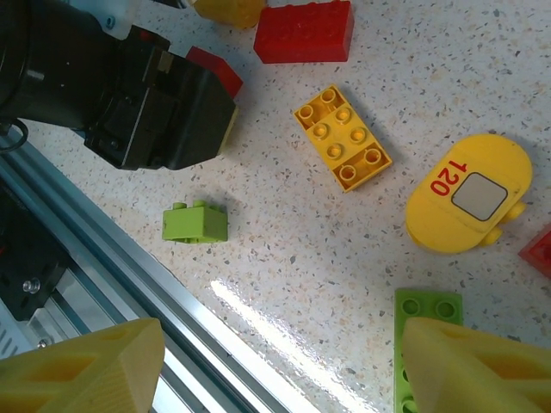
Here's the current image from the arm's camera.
If the green plate @ x=428, y=309 stays put, which way does the small green brick @ x=195, y=224 go to reach it, right or left?
Answer: Right.
Relative position in the image: is the red brick @ x=303, y=33 right or left of the green plate @ x=428, y=309?
Answer: Left.
Picture-wise, does getting the small green brick @ x=195, y=224 to the red brick @ x=303, y=33 require moving it down or up?
Answer: Up.
